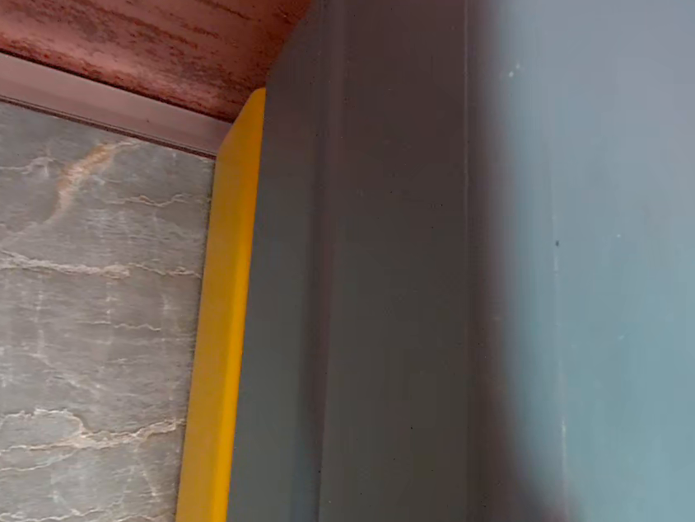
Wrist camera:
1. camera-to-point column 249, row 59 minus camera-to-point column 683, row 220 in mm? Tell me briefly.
Roughly 176 millimeters.
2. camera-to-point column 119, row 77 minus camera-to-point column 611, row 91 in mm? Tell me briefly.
Roughly 204 millimeters.
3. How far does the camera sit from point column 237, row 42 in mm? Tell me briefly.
Estimated at 294 millimeters.
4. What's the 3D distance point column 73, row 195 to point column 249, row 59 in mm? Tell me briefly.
They're about 102 millimeters apart.
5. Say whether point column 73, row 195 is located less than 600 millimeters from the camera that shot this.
Yes
